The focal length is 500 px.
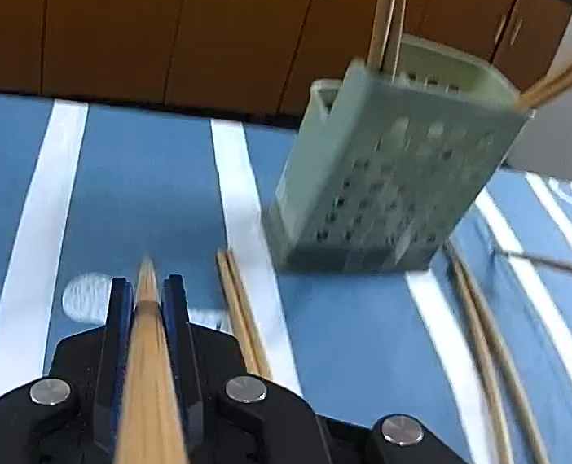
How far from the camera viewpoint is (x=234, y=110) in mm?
1577

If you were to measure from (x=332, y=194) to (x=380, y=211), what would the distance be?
39mm

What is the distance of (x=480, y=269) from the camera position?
0.395 metres

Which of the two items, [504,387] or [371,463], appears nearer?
[371,463]

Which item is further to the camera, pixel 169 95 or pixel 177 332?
pixel 169 95

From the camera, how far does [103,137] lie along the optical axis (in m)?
0.354

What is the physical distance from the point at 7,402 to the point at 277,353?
21.1cm

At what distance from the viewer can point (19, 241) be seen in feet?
0.857

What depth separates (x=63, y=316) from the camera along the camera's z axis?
0.240 meters

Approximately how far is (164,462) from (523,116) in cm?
28.5

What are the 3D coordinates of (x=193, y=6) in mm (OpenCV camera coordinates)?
(-236, -621, 1277)

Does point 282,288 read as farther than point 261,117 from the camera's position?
No

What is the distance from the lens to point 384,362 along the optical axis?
0.295 meters

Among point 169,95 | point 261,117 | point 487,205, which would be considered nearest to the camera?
point 487,205

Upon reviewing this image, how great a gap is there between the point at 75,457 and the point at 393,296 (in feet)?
0.954

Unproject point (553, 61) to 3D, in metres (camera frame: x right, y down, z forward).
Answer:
(1.174, -0.641, 1.822)

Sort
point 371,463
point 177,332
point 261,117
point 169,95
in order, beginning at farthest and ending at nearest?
point 261,117 → point 169,95 → point 177,332 → point 371,463

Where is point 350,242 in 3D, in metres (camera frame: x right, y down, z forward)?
(0.042, 0.007, 0.320)

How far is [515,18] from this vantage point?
161.6 cm

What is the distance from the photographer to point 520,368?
1.075 feet

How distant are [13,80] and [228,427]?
148.6cm

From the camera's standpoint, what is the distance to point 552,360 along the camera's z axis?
0.345m

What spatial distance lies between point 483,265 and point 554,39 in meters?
1.830
